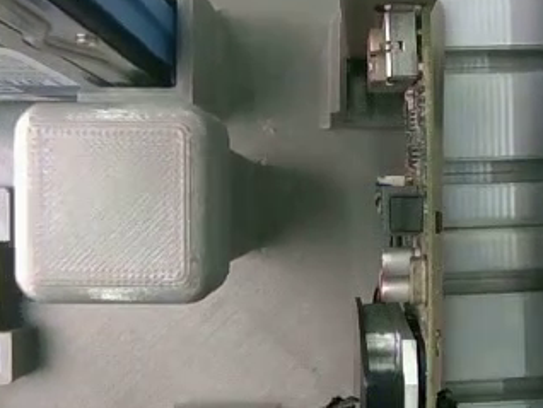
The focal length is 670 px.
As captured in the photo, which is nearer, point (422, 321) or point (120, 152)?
point (120, 152)

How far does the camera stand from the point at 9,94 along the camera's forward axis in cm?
22.8

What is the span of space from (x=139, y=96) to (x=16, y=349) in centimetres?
9.8

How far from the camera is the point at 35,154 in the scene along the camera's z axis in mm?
100

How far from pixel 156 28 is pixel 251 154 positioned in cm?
6.3

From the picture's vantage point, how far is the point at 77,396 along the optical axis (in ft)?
0.805

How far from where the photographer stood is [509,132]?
0.234 meters

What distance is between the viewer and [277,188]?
0.238 metres

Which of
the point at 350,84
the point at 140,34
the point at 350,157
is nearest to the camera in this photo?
the point at 140,34

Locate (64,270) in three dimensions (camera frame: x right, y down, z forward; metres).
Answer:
(-0.029, 0.010, 0.099)

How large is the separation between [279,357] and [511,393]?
86mm

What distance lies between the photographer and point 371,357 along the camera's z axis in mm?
131

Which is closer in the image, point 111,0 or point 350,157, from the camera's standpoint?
point 111,0

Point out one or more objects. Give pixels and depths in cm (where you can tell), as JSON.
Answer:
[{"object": "gpu", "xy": [410, 238]}, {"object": "grey holder tray", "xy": [279, 323], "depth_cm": 23.8}]

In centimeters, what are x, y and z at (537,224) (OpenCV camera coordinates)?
(9.6, 0.7, 23.3)

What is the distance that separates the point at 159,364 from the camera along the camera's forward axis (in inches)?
9.55

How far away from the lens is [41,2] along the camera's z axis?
131mm

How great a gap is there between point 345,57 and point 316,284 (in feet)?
0.272
